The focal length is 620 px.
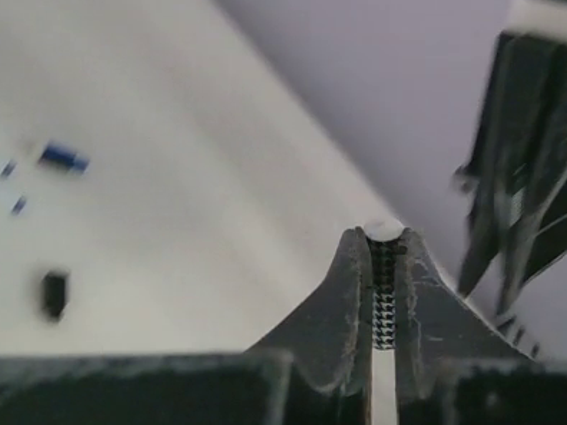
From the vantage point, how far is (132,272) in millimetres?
488

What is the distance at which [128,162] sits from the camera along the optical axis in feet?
1.825

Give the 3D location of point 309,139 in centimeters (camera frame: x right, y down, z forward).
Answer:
(3.5, -9.1, 76.6)

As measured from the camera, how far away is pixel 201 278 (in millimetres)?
522

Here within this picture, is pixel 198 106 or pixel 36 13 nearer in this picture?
pixel 36 13

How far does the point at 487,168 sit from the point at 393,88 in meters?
0.545

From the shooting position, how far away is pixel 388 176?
0.829m

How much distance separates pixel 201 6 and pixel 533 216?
0.653 m

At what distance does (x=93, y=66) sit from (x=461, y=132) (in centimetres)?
43.2

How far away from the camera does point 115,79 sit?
0.615 metres

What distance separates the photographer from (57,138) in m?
0.526

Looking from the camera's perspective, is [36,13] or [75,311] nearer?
[75,311]

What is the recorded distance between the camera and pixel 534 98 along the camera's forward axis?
266 mm

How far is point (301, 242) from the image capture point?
0.629 m

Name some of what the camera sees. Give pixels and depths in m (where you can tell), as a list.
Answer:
- short houndstooth-patterned pen cap (383, 274)
- small black cap (53, 294): 0.432 m

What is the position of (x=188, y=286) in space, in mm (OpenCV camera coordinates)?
(-72, 58, 510)

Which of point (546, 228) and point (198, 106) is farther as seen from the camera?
point (198, 106)

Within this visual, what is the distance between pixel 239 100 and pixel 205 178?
15.4 cm
